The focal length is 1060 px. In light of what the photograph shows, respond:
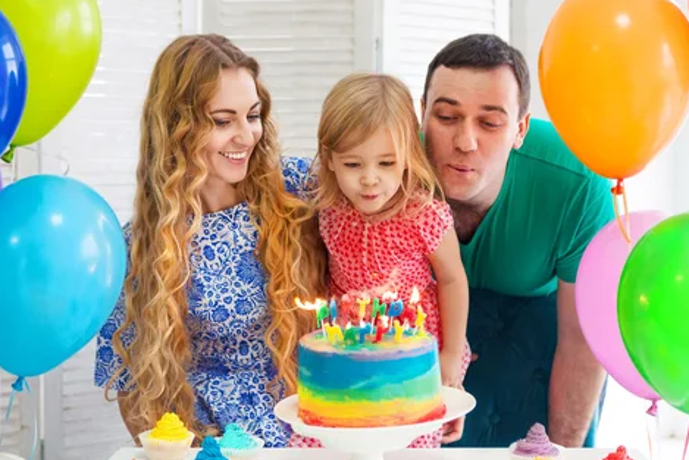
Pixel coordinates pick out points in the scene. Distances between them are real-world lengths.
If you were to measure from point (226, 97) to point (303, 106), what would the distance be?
1222 mm

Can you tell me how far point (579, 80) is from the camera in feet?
5.78

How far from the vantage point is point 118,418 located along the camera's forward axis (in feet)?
11.1

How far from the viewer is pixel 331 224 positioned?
2377 mm

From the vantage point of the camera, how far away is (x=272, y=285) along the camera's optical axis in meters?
2.34

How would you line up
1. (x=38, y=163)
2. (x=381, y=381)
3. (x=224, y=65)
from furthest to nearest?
(x=38, y=163) → (x=224, y=65) → (x=381, y=381)

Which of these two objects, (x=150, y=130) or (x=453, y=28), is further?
(x=453, y=28)

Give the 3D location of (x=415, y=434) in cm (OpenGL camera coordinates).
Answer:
(11, -32, -167)

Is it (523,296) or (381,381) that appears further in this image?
(523,296)

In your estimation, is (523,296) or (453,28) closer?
(523,296)

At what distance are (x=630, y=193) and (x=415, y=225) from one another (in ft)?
5.56

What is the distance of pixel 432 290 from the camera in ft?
8.03

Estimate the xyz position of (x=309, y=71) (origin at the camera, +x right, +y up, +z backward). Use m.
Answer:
(-0.12, 0.53, -3.50)

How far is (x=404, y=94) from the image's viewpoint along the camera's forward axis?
2.31m

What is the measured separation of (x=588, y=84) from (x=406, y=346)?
1.74 ft

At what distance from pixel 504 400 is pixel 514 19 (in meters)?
1.73

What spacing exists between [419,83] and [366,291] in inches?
55.3

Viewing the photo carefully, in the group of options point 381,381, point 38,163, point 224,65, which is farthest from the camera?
point 38,163

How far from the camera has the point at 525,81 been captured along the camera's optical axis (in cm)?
239

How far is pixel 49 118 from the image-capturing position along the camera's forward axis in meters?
1.92

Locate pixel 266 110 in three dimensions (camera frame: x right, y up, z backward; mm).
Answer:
(-181, 276, -2450)

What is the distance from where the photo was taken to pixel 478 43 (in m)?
2.36

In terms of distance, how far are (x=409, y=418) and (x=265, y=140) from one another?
94 centimetres
